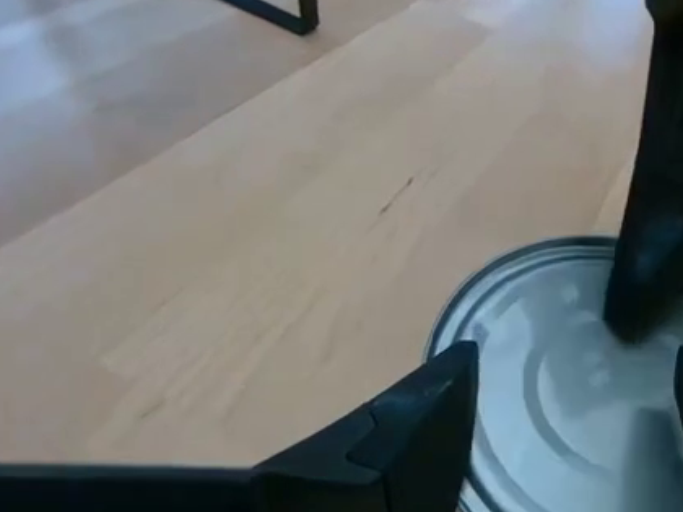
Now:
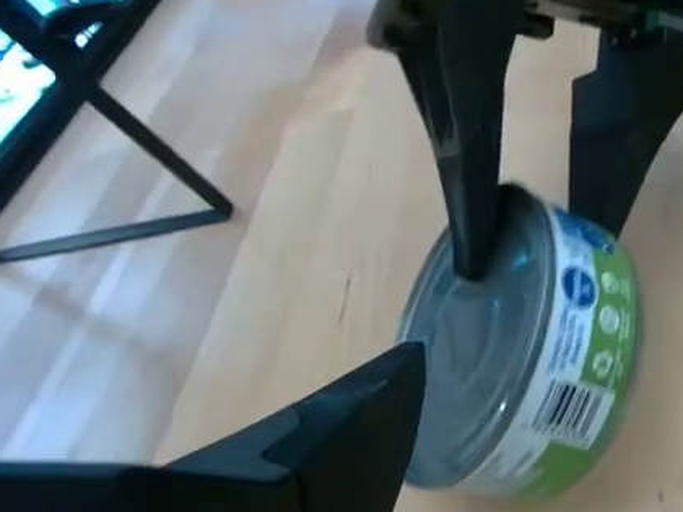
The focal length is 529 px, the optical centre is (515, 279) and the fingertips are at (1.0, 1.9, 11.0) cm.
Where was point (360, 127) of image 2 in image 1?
[490, 51]
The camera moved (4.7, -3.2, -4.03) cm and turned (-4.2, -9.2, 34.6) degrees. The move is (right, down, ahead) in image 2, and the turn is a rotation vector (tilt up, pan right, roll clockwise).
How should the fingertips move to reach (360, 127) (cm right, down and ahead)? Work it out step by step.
In image 1: (490, 51)
Lens distortion: small
With the camera's turn undone = (490, 51) rotated by (4.2, 9.2, -34.6) degrees = (431, 41)
Disparity in y = 41 - 127 = -86 px
Pixels from centre = 41 - 279 = -238 px
Depth = (focal length · move down - pixels from centre · move ahead) / disparity = (529 · (-3.2) - (-238) · (-4.03)) / (-86) = (-1692.8 - 959.14) / (-86) = -2651.94 / (-86) = 30.8 cm
Right of the camera = (x - centre x) · depth / focal length = (360 - 515) · 30.8 / 529 = -9.0 cm
Down from the camera = (y - centre y) · depth / focal length = (127 - 279) · 30.8 / 529 = -8.8 cm
From the fingertips = (right, down, depth) - fingertips = (-9.0, -8.8, 30.8) - (1.0, 1.9, 11.0) = (-10.0, -10.7, 19.8) cm
Between the fingers? no
